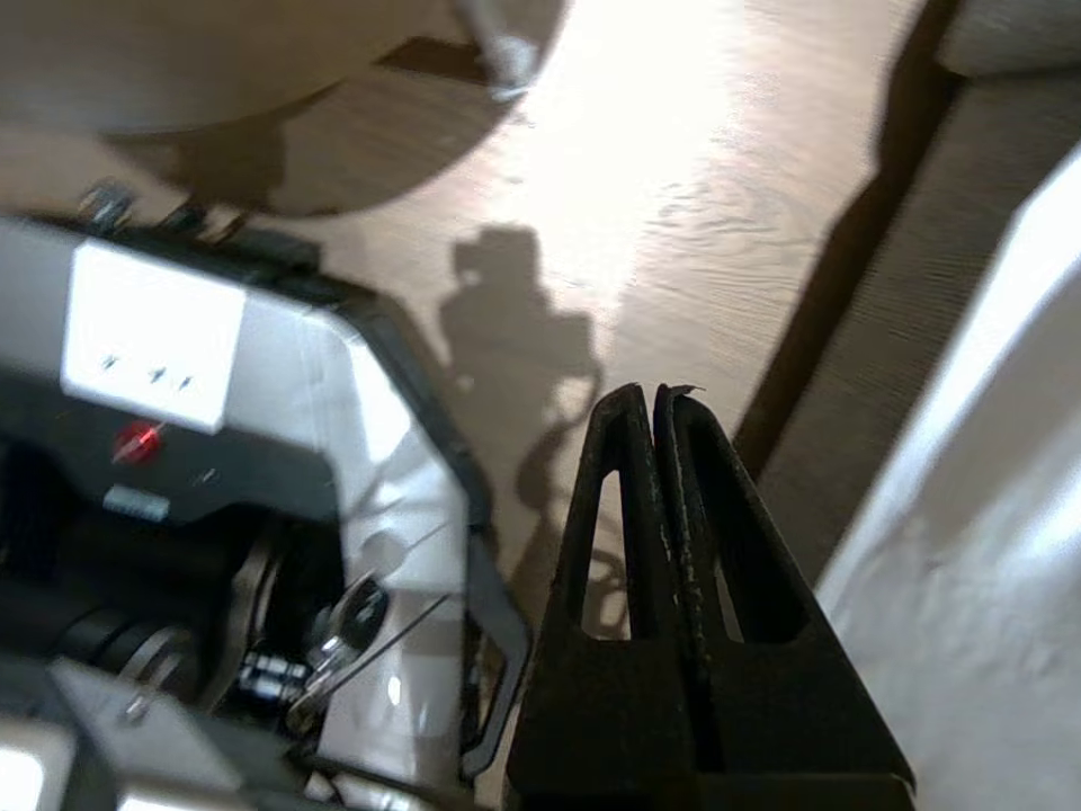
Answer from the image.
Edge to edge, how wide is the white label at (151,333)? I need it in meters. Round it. 0.12 meters.
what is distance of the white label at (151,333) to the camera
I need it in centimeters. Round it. 50 centimeters.
